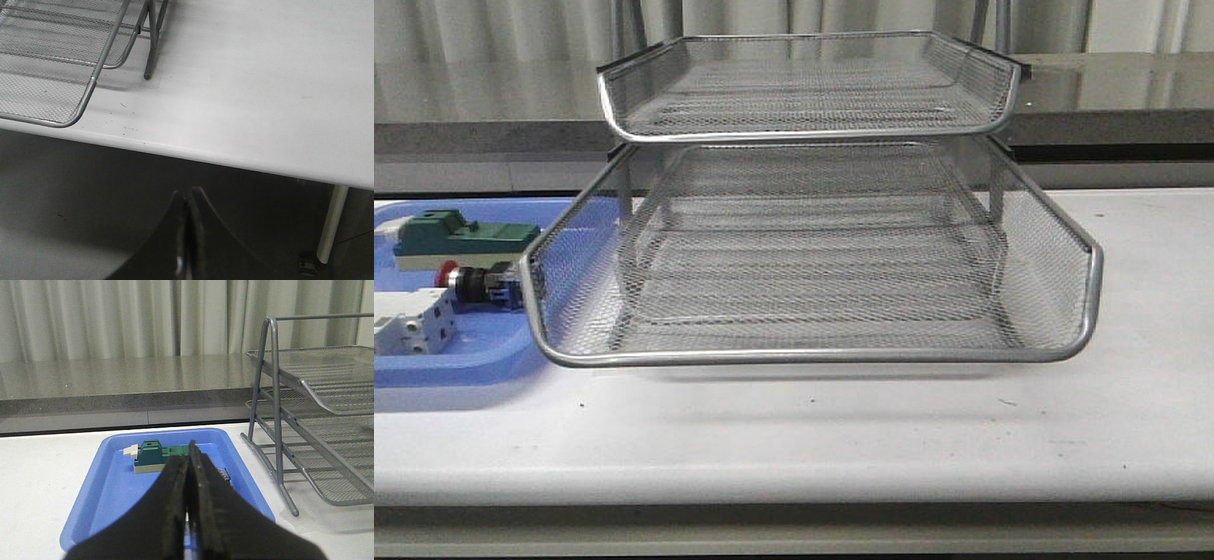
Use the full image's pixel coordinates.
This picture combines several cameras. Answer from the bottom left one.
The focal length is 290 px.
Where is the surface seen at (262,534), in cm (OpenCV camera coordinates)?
(1.7, 2.9, 6.5)

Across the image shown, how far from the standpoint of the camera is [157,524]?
7.0 centimetres

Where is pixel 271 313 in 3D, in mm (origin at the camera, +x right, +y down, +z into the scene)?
(343, -380, 1178)

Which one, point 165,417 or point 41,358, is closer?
point 165,417

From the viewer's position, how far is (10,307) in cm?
114.4

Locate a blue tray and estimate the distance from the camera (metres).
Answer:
(105,495), 0.461 metres

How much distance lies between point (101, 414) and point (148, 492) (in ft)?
2.168

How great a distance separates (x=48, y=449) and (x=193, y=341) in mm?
758

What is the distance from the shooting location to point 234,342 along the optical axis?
1.202 metres

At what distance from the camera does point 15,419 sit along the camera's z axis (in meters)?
0.701

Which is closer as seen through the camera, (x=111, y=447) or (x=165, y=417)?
(x=111, y=447)

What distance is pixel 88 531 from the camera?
1.250 feet

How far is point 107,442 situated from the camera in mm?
589

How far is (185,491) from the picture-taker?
0.103m

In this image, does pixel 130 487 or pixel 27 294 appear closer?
pixel 130 487

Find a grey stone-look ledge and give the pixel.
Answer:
(117,382)

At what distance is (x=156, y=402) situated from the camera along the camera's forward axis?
71.6cm

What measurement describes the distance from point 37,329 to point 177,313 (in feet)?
1.867

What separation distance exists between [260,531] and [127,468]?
497mm
